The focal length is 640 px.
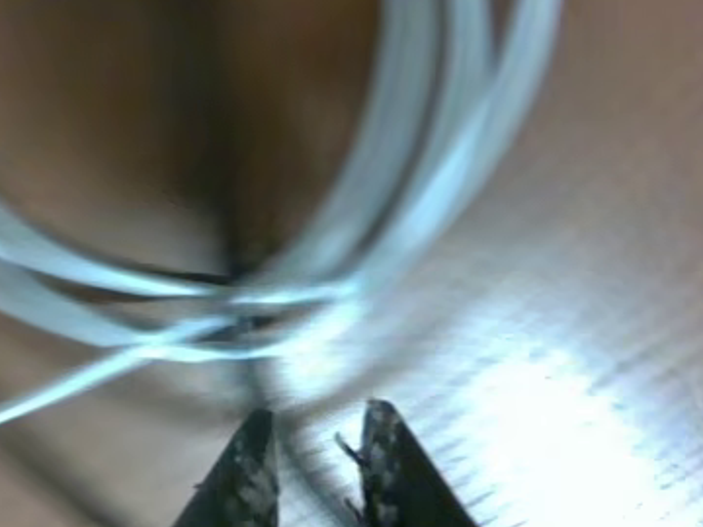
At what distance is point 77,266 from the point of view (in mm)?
110

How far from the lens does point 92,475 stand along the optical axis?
0.419 feet

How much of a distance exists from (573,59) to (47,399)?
0.369 feet

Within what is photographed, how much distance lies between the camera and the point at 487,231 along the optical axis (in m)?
0.110

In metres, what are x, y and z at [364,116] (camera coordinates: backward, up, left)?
(-0.102, 0.024, -0.002)

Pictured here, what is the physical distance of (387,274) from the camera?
0.113 m

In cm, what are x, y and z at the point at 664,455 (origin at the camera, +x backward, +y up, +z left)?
(-13.0, -3.8, -6.1)

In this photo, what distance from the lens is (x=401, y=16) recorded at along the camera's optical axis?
9.6cm

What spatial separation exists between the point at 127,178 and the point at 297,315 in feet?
0.125

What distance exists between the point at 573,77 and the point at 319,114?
0.040m

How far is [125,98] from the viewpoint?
99mm

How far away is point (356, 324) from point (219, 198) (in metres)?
0.034

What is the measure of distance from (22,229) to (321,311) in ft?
0.180

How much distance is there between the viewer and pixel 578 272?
11.4cm

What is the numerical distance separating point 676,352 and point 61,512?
0.416 feet

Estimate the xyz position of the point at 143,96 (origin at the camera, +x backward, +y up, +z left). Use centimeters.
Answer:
(-9.9, 2.7, 3.4)

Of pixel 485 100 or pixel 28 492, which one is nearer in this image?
pixel 485 100

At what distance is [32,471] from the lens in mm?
127

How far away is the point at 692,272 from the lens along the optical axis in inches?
4.53

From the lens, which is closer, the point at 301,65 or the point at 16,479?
the point at 301,65
